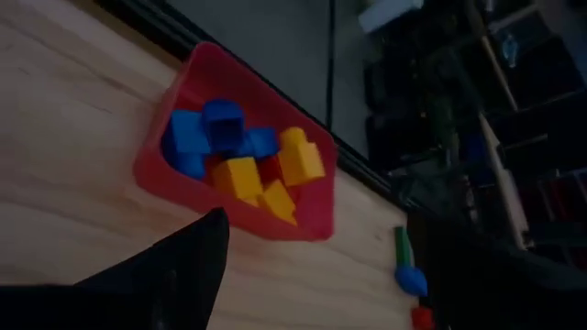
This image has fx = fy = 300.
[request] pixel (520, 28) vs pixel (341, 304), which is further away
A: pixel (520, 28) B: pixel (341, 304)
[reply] A
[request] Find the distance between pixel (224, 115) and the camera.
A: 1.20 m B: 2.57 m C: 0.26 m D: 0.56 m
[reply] C
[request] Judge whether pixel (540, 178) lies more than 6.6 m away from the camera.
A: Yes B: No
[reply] B
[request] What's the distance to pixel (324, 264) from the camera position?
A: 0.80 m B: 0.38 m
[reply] B
